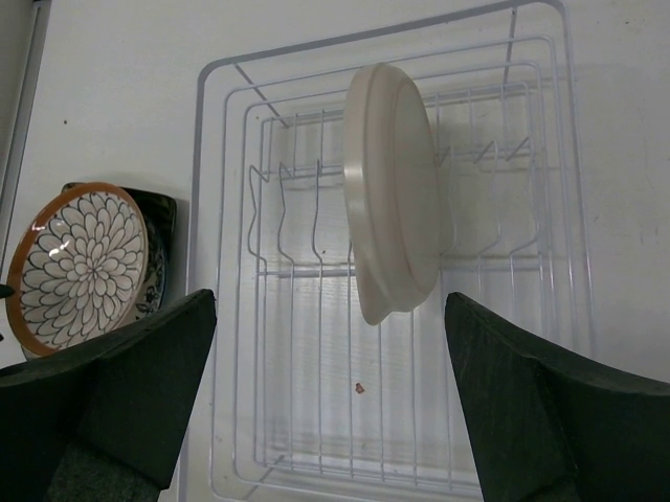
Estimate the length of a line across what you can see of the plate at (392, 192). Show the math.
Real size ≈ 16.3 cm
Opposite edges: (380, 64), (402, 311)
Apparent size = sqrt((402 - 380)^2 + (311 - 64)^2) = 248 px
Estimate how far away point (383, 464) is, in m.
0.39
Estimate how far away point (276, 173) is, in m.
0.47
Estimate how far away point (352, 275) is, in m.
0.42
